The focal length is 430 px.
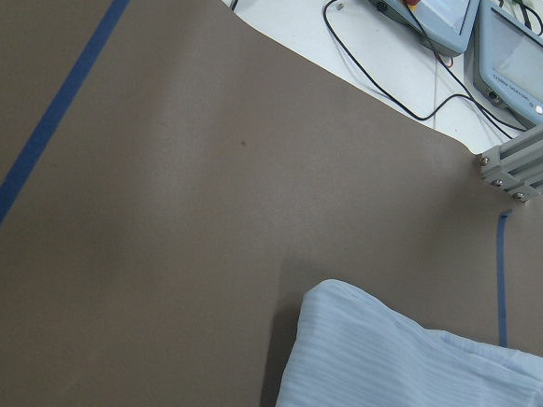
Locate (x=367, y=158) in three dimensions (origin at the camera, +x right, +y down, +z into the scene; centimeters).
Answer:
(8.6, -4.0, 38.8)

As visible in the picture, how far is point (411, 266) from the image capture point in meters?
0.364

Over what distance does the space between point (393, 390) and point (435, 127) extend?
427mm

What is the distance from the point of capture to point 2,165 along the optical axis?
0.249m

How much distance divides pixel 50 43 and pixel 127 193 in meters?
0.115

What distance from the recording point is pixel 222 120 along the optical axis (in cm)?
33.1

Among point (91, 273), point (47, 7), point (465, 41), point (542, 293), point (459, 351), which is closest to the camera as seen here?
point (91, 273)

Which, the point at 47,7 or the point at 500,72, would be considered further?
the point at 500,72

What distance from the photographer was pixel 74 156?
0.270m

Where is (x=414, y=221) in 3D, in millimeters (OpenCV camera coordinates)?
(127, 16, 385)

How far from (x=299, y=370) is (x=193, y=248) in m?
0.106

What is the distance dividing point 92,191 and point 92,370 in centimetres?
10.4

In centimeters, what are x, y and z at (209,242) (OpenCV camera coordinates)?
(-4.1, 2.6, 29.0)

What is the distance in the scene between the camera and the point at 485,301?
1.275 ft

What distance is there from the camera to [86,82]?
29.1 cm

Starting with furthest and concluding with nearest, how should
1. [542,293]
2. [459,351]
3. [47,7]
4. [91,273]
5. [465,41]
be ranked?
[465,41] → [542,293] → [459,351] → [47,7] → [91,273]

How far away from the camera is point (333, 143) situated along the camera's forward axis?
37.5cm

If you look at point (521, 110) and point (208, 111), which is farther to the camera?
point (521, 110)

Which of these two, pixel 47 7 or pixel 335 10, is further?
pixel 335 10

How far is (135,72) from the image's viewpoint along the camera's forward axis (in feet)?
1.022

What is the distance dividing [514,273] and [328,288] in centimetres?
22.6

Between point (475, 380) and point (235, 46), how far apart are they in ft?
1.109

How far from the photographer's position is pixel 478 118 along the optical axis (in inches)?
26.96
